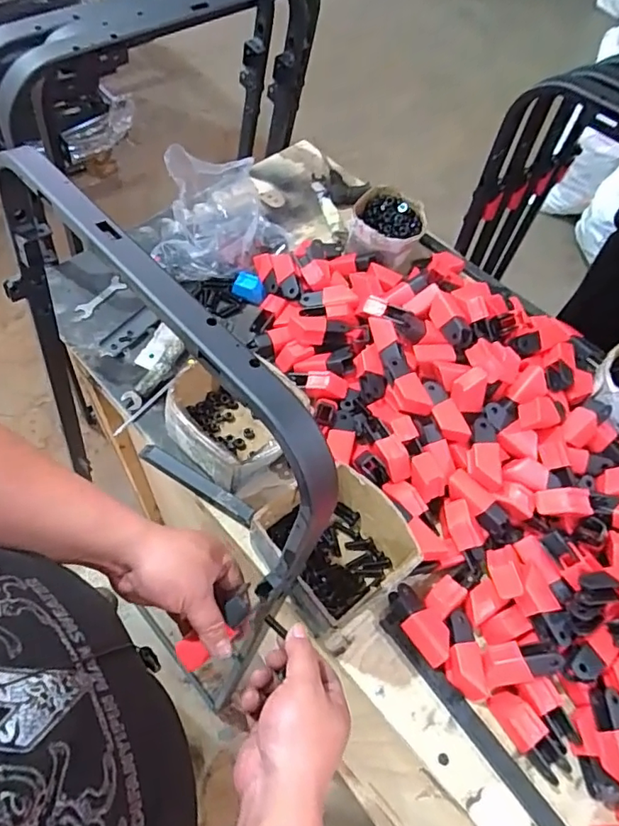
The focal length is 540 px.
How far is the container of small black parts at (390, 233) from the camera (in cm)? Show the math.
Endpoints: (353, 207), (423, 234)
Actual size: about 12.4 cm
Apparent size = sqrt((423 - 353)^2 + (234 - 207)^2) = 75 px
Distance from the camera = focal length * actual size / apparent size = 540 * 12.4 / 75 = 89.3 cm
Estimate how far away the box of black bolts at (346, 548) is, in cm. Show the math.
Endpoints: (287, 488), (386, 598)
Actual size: about 16.7 cm
Apparent size = sqrt((386 - 287)^2 + (598 - 488)^2) = 148 px
Distance from the camera = focal length * actual size / apparent size = 540 * 16.7 / 148 = 60.9 cm
